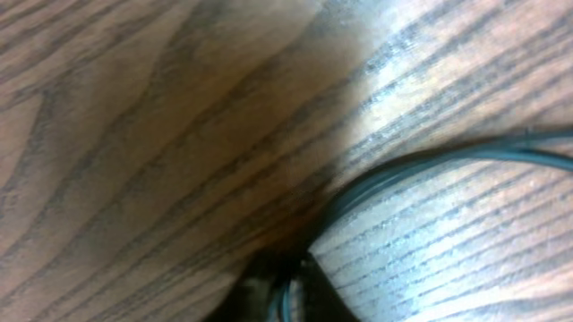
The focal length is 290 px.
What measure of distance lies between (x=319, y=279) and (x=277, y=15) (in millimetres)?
67

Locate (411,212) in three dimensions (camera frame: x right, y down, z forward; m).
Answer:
(0.038, 0.016, 0.090)

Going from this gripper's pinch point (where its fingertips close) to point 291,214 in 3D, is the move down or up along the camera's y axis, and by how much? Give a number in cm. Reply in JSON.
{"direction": "up", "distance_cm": 1.7}

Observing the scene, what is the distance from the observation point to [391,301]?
0.102m

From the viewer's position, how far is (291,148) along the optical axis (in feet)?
0.274

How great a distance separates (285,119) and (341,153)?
19 mm

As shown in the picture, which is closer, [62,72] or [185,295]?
[62,72]

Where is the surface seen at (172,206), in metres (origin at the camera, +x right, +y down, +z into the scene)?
(-0.036, 0.014, 0.091)

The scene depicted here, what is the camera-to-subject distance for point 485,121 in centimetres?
8.1

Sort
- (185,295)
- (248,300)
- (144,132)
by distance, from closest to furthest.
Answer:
(248,300)
(144,132)
(185,295)

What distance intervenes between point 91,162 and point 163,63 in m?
0.038

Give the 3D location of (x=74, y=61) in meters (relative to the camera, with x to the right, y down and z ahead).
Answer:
(-0.057, -0.027, 0.078)

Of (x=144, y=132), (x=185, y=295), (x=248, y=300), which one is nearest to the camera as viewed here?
(x=248, y=300)

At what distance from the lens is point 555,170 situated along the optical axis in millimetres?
85

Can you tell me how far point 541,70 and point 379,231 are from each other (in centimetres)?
6.2

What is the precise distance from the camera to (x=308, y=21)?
2.90 inches

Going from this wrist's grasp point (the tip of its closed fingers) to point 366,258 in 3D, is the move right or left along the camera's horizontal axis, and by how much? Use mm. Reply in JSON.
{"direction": "right", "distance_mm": 27}

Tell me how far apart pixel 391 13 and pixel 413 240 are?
6.7cm

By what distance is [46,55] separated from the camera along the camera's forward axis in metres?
0.077

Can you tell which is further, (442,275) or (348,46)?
(442,275)

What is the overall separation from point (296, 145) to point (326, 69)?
0.073ft

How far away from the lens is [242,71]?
77mm

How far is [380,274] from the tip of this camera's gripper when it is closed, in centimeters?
3.3

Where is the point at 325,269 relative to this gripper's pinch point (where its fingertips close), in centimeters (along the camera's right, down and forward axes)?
(1.4, 0.3, 0.3)

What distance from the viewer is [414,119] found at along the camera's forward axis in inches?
3.16

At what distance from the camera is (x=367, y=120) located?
8.1cm

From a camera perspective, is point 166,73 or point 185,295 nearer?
point 166,73
